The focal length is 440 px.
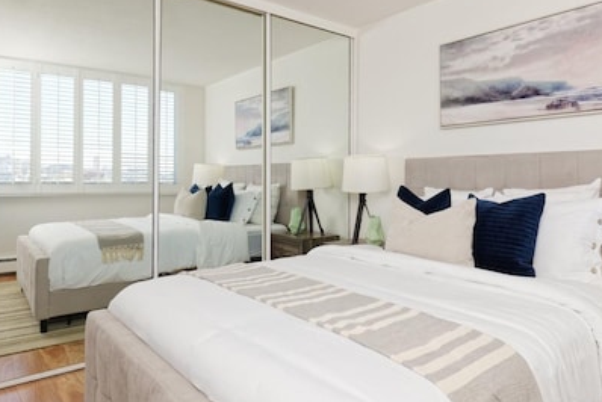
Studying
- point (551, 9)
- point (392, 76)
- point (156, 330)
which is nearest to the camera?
point (156, 330)

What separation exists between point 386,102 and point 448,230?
1779 mm

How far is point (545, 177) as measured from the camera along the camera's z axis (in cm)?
252

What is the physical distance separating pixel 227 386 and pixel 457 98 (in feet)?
8.58

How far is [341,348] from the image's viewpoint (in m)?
1.22

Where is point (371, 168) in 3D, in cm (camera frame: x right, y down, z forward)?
(56, -26, 340)

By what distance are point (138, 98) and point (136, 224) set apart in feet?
2.67

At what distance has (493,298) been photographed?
166cm

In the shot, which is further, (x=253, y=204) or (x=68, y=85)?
(x=253, y=204)

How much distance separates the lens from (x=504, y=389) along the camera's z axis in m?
1.11

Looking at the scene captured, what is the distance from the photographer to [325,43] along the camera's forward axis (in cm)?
381

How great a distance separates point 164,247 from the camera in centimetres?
308

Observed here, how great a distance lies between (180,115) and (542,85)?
2.36 m

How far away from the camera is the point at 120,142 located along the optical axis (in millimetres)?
2950

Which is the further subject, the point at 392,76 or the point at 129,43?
the point at 392,76

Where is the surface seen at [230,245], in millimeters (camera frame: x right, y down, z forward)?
(-513, 329, 3390)

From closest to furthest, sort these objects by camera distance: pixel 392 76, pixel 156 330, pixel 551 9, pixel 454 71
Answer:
pixel 156 330 < pixel 551 9 < pixel 454 71 < pixel 392 76

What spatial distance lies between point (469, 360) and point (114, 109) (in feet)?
8.55

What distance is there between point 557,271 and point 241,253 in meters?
2.20

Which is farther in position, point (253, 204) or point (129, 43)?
point (253, 204)

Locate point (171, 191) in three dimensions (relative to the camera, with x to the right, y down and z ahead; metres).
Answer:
(-0.86, -0.07, 3.07)

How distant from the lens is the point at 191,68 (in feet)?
10.3

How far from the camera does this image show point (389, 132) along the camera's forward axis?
3671mm
